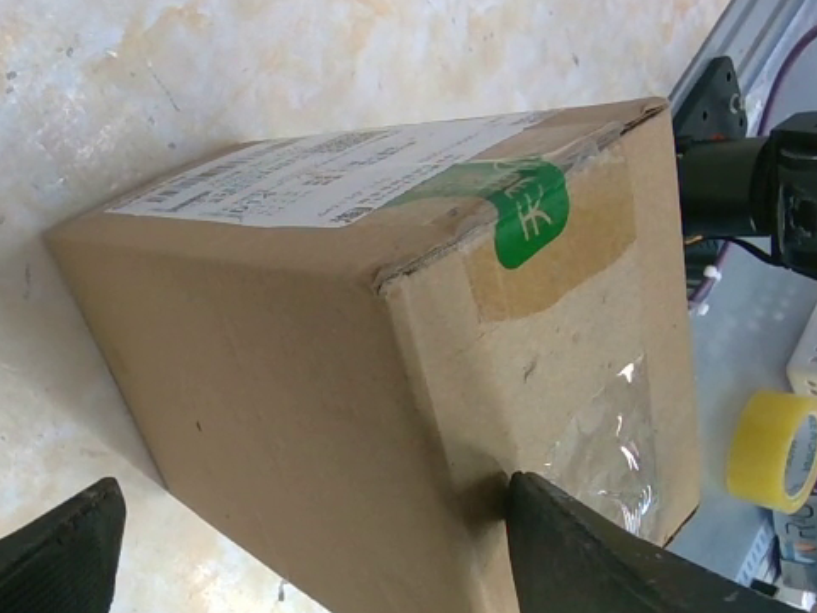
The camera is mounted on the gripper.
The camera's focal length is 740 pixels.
Q1. How far is it from the fingertips to the box at pixel (383, 304)? No need to be exact. Spell it out.
A1. Five centimetres

Q2. Along the approach vector, what's the offset from the TCP to the white barcode label? No need to be exact. Spell it out.
A2. Six centimetres

Q3. Does the ray from the fingers go within 4 centimetres of the white barcode label? Yes or no?
A3. Yes

